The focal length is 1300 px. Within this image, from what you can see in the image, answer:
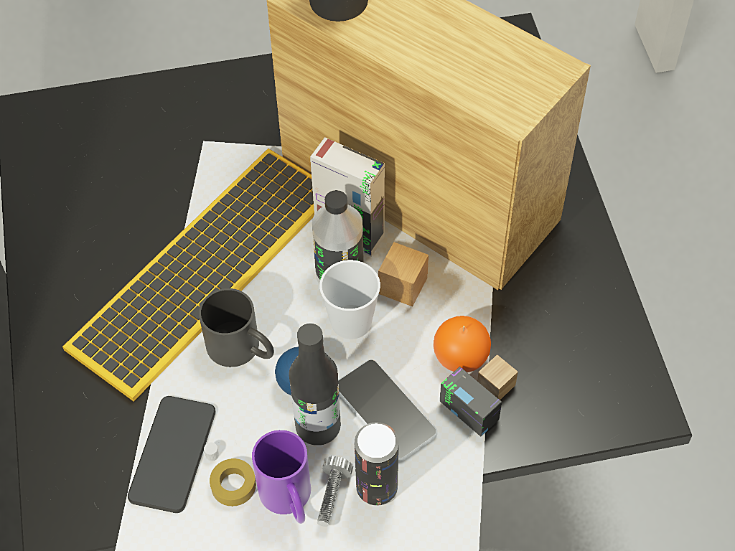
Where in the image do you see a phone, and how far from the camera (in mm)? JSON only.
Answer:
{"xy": [386, 406], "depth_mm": 1712}

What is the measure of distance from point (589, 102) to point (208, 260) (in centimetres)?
141.7

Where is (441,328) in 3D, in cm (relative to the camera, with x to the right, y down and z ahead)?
(9.8, 7.0, 171.9)

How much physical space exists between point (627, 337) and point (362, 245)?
0.385 metres

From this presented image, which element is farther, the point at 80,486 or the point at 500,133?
the point at 80,486

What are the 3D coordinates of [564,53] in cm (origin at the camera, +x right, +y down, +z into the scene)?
(24.7, -27.8, 162.8)

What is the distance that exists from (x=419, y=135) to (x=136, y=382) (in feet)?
1.632

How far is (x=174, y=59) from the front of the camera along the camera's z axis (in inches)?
120.84

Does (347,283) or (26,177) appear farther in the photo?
(26,177)

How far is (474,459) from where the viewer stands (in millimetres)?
1677

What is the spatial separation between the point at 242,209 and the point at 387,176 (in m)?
0.228

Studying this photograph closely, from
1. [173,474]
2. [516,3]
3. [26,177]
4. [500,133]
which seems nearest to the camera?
[500,133]

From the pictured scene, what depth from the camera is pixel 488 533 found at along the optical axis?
240.6cm

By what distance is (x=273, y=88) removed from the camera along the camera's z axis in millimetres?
2035

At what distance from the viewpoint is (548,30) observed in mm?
3110

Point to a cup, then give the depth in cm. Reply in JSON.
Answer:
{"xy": [350, 293], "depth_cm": 178.7}

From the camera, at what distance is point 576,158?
195.2cm

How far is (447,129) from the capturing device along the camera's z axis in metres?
1.626

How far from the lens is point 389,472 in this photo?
5.145 feet
